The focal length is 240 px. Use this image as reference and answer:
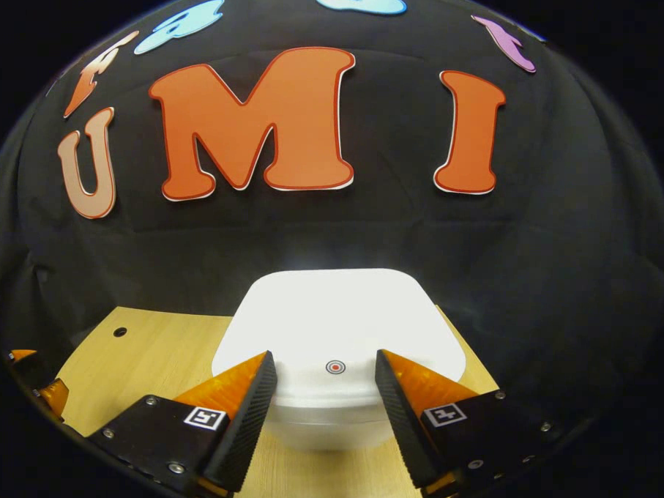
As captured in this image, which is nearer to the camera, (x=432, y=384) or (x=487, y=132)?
(x=432, y=384)

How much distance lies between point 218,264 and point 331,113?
0.417 meters

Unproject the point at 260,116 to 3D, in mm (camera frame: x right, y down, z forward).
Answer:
(-110, -240, 309)

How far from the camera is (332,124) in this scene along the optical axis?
0.331 m

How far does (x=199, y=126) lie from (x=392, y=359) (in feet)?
1.448

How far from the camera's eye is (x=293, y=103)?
0.996 feet

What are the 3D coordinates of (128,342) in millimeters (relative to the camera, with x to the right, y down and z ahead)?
(-606, 312, 455)

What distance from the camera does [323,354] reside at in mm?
168

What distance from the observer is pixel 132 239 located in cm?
42.9

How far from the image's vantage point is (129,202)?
1.209 feet

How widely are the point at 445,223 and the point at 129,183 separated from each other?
68.2cm

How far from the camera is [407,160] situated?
1.249 feet

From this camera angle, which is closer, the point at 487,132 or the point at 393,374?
the point at 393,374

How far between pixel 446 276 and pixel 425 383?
53.0 cm

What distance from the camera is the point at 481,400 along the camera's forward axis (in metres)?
0.062

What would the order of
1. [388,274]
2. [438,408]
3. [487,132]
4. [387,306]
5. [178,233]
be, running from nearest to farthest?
[438,408] < [387,306] < [388,274] < [487,132] < [178,233]

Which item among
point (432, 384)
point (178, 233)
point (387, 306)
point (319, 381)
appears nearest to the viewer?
point (432, 384)

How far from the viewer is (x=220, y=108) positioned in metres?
0.290

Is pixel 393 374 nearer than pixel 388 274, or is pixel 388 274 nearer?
pixel 393 374

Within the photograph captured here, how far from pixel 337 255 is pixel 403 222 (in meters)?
0.156

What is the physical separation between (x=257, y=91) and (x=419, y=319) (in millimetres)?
420

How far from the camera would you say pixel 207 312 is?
59.9cm

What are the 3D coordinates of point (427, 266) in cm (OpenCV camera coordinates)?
(23.2, 4.7, 53.9)
